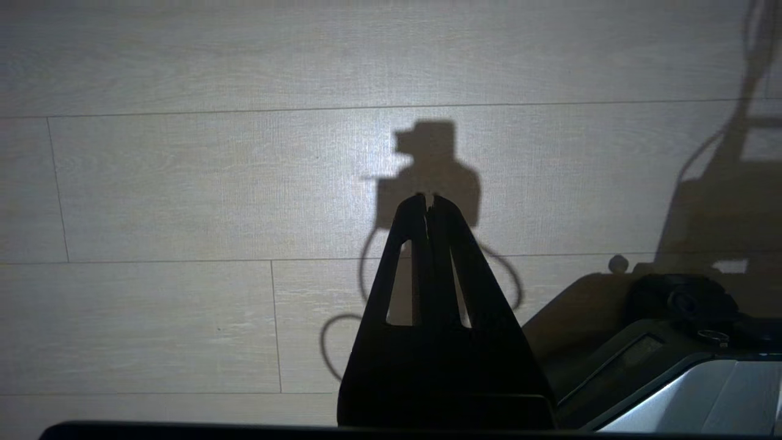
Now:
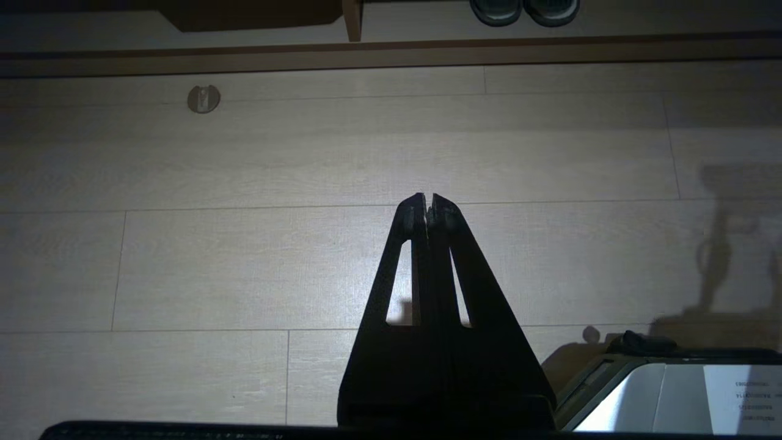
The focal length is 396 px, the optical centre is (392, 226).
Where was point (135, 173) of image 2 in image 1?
[45, 63]
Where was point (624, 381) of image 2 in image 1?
[679, 379]
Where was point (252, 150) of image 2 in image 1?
[198, 29]
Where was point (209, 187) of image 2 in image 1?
[149, 84]
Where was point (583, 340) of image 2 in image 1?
[608, 270]
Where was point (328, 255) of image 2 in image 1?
[311, 172]
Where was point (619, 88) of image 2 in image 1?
out of view
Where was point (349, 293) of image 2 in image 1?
[338, 218]
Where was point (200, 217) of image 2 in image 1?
[144, 125]
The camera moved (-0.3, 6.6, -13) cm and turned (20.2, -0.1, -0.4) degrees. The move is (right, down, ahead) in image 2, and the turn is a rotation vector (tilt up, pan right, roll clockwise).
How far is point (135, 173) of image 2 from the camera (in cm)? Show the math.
Match in image 1: (45, 63)
Lens distortion: small
With the camera's turn undone = (45, 63) rotated by (-20.2, 0.1, 0.4) degrees = (73, 209)
Parallax in x = 73 - 135 = -62 px
Pixels from centre = 73 - 392 = -319 px
Depth = (focal length * move right - pixels from centre * move ahead) / parallax = (396 * (-0.3) - (-319) * (-13)) / (-62) = (-118.8 - 4147) / (-62) = -4265.8 / (-62) = 68.8 cm
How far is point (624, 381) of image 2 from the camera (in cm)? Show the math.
Match in image 1: (679, 379)
Lens distortion: small
With the camera's turn undone = (679, 379) rotated by (-20.2, 0.1, 0.4) degrees = (748, 577)
Parallax in y = 577 - 381 = 196 px
Pixels from centre = 577 - 226 = 351 px
Depth = (focal length * move down - pixels from centre * move ahead) / parallax = (396 * 6.6 - 351 * (-13)) / 196 = (2613.6 - (-4563)) / 196 = 7176.6 / 196 = 36.6 cm
